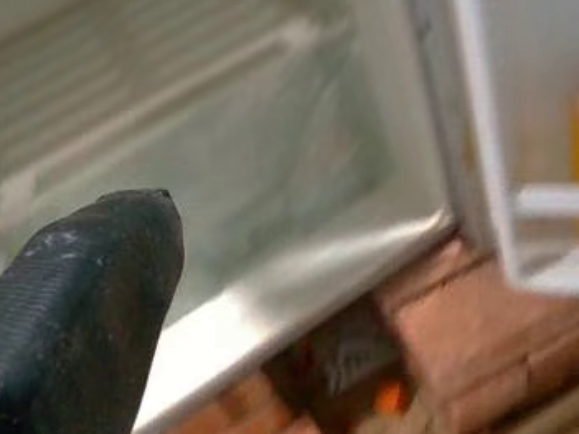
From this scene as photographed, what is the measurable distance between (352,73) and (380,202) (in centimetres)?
16.5

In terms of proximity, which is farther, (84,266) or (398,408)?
(398,408)

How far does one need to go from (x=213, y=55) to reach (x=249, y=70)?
3.4 cm

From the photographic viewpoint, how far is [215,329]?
708mm

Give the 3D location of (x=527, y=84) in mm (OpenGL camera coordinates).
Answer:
(163, 91, -442)

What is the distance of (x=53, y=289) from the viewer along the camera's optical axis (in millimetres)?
69

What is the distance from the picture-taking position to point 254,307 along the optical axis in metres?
0.712

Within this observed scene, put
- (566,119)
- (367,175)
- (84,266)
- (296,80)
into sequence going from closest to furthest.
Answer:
(84,266), (566,119), (296,80), (367,175)

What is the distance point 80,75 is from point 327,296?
12.75 inches

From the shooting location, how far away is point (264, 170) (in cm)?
68.2

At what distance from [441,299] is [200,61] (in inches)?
13.82

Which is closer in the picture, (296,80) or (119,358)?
(119,358)

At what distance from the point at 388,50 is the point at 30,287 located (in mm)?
550

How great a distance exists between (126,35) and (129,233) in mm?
621

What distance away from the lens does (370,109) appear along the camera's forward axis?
688 mm

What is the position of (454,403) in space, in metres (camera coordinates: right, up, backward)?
(0.175, -0.197, -0.700)

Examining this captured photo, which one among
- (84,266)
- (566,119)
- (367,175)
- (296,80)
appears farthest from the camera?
(367,175)

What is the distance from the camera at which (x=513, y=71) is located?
428 mm

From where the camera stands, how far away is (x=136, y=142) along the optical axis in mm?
590

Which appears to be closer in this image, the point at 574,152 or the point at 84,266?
the point at 84,266

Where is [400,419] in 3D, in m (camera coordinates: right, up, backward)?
(0.139, -0.252, -0.830)

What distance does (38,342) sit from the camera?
6.4 centimetres

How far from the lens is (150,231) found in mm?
89
